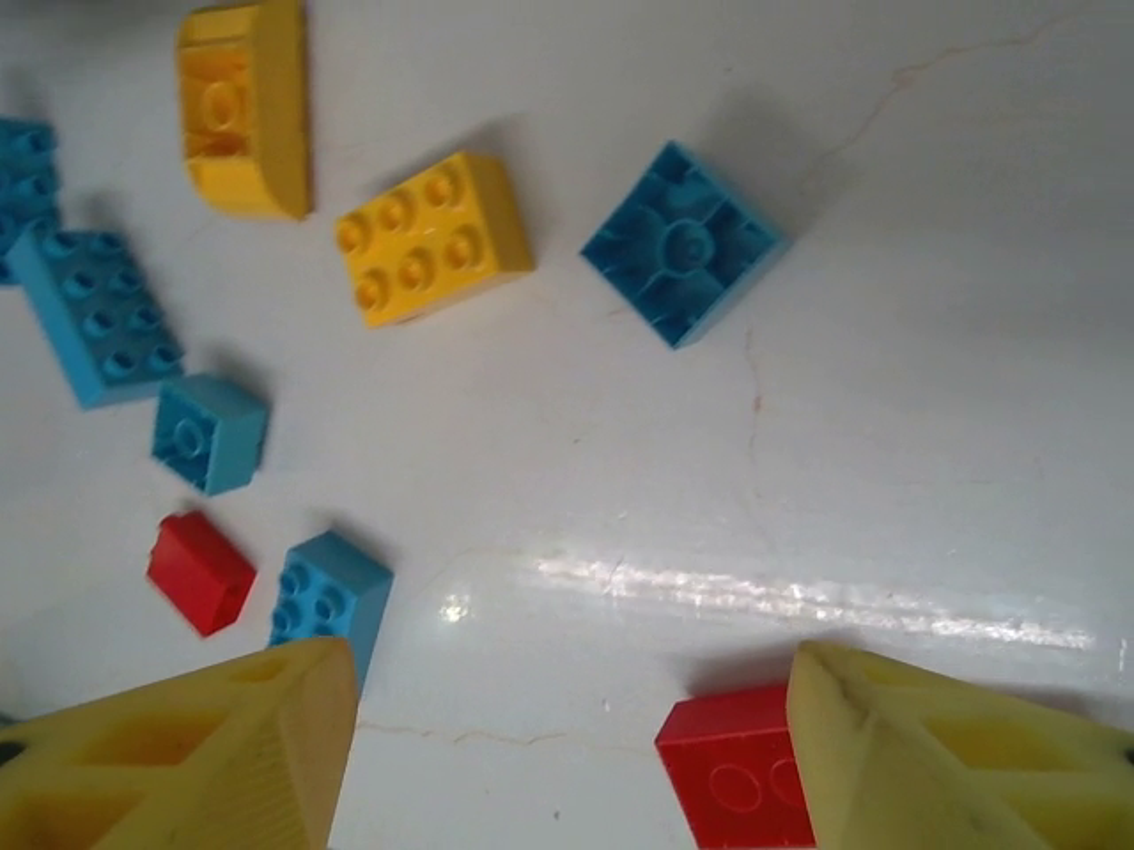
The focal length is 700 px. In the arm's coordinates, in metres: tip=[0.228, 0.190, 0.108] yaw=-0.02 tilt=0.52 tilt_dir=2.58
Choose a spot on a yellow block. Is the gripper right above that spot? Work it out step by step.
Yellow block: at (241, 54)
Where the gripper would land: (737, 489)
Gap right in the picture ≈ -0.139 m
Gap up in the picture ≈ 0.115 m
Picture right, in the arm's axes = (cos(yaw), sin(yaw)) = (cos(-0.02), sin(-0.02)) = (1.000, -0.020)
Picture up, in the arm's axes = (-sin(yaw), cos(yaw)) = (0.020, 1.000)
Move = gap right * picture right + gap up * picture up = -0.139 * (1.000, -0.020) + 0.115 * (0.020, 1.000) = (-0.137, 0.118) m
New position = tip + move = (0.228, 0.190) + (-0.137, 0.118) = (0.091, 0.308) m
Distance to move = sqrt((-0.137)^2 + 0.118^2) = 0.181 m
Lined up (within 0.02 m)? 0.181 >= 0.02, so no
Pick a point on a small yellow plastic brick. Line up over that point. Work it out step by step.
Small yellow plastic brick: at (434, 239)
Where the gripper would land: (737, 489)
Gap right in the picture ≈ -0.076 m
Gap up in the picture ≈ 0.062 m
Picture right, in the arm's axes = (cos(yaw), sin(yaw)) = (cos(-0.02), sin(-0.02)) = (1.000, -0.020)
Picture up, in the arm's axes = (-sin(yaw), cos(yaw)) = (0.020, 1.000)
Move = gap right * picture right + gap up * picture up = -0.076 * (1.000, -0.020) + 0.062 * (0.020, 1.000) = (-0.075, 0.064) m
New position = tip + move = (0.228, 0.190) + (-0.075, 0.064) = (0.153, 0.254) m
Distance to move = sqrt((-0.075)^2 + 0.064^2) = 0.099 m
Already lined up (within 0.02 m)? 0.099 >= 0.02, so no
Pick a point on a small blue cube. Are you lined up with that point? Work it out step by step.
Small blue cube: at (683, 247)
Where the gripper would land: (737, 489)
Gap right in the picture ≈ -0.012 m
Gap up in the picture ≈ 0.060 m
Picture right, in the arm's axes = (cos(yaw), sin(yaw)) = (cos(-0.02), sin(-0.02)) = (1.000, -0.020)
Picture up, in the arm's axes = (-sin(yaw), cos(yaw)) = (0.020, 1.000)
Move = gap right * picture right + gap up * picture up = -0.012 * (1.000, -0.020) + 0.060 * (0.020, 1.000) = (-0.011, 0.060) m
New position = tip + move = (0.228, 0.190) + (-0.011, 0.060) = (0.217, 0.250) m
Distance to move = sqrt((-0.011)^2 + 0.060^2) = 0.061 m
Lined up (within 0.02 m)? 0.061 >= 0.02, so no
